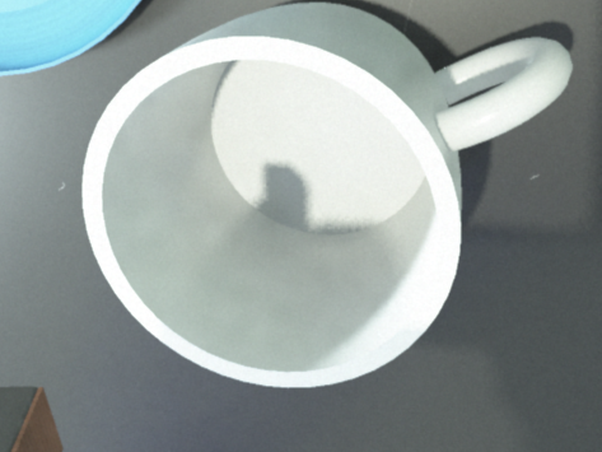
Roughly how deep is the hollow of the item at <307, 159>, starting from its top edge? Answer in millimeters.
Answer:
70
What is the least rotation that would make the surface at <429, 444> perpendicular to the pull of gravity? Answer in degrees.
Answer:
0
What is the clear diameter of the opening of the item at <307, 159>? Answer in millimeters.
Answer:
82
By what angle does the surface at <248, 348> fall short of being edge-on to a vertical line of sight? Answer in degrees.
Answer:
0
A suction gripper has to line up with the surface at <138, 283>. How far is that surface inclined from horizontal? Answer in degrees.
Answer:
89
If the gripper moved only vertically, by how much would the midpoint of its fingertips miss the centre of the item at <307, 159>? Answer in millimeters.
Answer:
28
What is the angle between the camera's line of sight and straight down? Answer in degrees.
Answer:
29
